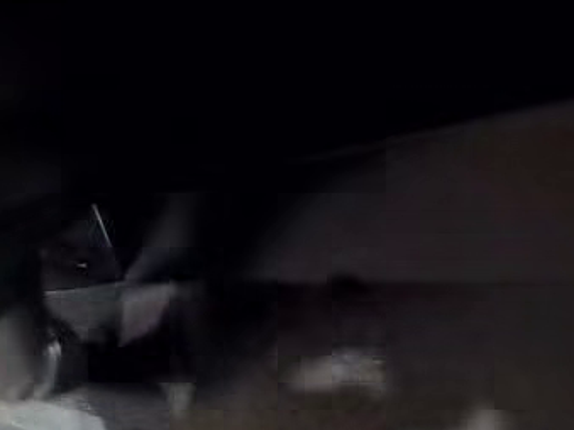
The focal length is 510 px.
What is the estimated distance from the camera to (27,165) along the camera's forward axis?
0.206ft

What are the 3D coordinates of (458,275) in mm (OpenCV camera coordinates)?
(21, 8, 64)

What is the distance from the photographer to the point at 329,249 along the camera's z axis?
0.077m

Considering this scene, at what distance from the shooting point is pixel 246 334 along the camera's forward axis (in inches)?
3.52

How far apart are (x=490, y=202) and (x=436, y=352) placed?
0.019 metres

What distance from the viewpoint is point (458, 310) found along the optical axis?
0.063 meters

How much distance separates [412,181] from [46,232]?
5.0 centimetres

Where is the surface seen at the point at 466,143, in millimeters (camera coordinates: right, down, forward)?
(23, -9, 69)

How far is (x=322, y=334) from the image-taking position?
0.247 feet

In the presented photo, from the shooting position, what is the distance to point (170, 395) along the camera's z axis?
0.319 feet

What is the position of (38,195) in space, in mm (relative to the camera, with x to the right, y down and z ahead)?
(-31, -2, 65)

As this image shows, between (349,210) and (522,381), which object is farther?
(349,210)

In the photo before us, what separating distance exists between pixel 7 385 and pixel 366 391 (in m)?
0.058

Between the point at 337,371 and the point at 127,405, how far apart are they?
0.055m

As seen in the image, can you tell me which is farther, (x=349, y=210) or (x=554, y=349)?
(x=349, y=210)

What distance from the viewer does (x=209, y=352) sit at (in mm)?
94

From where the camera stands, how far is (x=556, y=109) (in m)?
0.066

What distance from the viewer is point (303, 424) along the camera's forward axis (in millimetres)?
75
